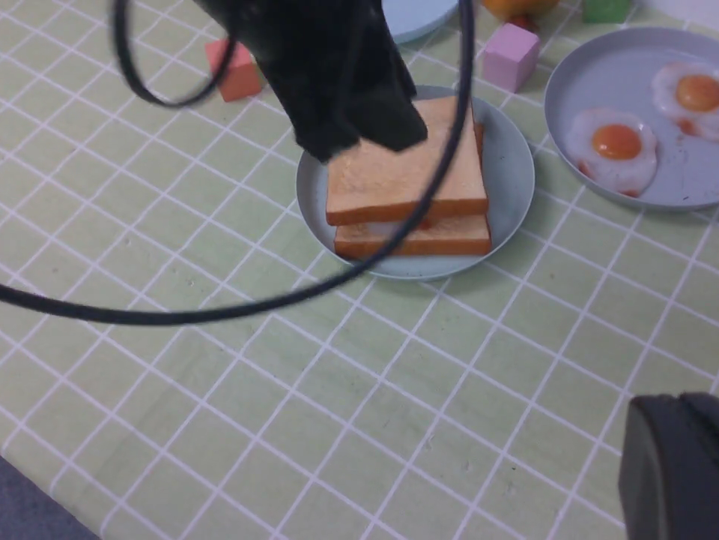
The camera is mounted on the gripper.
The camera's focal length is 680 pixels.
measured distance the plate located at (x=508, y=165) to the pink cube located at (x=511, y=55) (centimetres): 9
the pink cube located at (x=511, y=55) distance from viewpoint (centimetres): 56
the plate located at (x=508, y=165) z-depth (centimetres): 54
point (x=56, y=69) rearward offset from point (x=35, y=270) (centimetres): 11
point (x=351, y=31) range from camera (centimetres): 30
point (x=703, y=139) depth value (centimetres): 53
